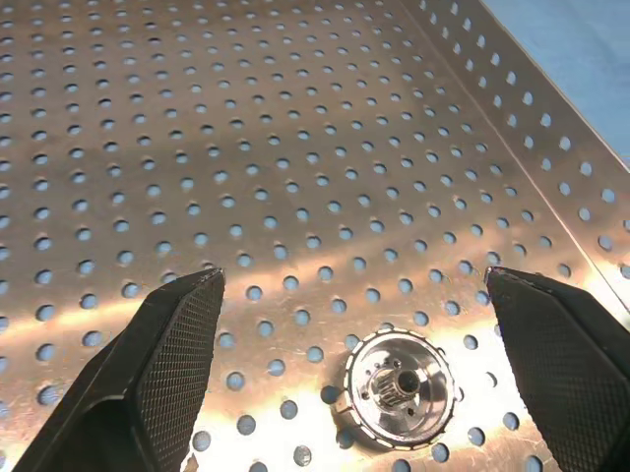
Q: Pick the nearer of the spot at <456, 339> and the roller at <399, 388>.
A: The roller at <399, 388>.
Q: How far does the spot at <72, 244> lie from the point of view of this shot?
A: The spot at <72, 244> sits about 19.6 centimeters away.
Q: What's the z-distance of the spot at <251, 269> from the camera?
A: Roughly 19.9 centimeters from the viewpoint.
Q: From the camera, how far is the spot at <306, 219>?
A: Maybe 21.7 centimeters.
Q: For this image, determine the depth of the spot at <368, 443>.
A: About 16.6 centimeters from the camera.
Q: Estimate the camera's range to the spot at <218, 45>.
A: Roughly 28.2 centimeters from the viewpoint.
